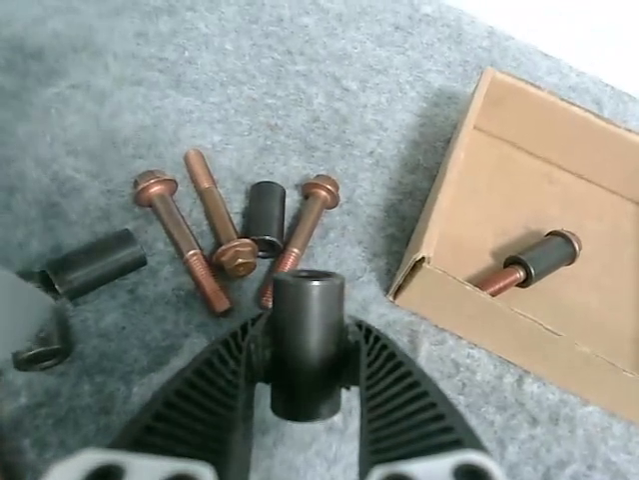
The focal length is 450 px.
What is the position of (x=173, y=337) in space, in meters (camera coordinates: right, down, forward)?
(-0.062, 0.038, 0.177)

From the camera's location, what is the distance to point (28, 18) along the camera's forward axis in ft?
0.831

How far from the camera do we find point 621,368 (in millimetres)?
174

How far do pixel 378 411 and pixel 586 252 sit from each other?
209 millimetres

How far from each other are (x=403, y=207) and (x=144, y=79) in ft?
0.519

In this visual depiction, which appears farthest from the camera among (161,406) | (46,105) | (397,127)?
(397,127)

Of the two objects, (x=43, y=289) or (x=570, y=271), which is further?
(x=570, y=271)

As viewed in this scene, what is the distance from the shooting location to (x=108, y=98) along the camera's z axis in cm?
23.5

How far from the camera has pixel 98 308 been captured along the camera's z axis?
177 millimetres

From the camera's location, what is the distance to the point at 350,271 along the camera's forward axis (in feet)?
0.694

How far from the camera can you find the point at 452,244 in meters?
0.233

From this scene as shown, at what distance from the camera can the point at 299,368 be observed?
0.115m

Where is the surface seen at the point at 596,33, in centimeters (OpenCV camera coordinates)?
(20.5, -15.9, 34.7)

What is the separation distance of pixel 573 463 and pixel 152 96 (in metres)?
0.265

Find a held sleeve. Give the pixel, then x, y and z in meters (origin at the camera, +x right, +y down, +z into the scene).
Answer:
[308,339], at (-0.006, 0.025, 0.115)

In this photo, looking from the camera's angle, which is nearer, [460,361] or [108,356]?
[108,356]

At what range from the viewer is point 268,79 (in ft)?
0.894

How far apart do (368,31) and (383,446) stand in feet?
1.013
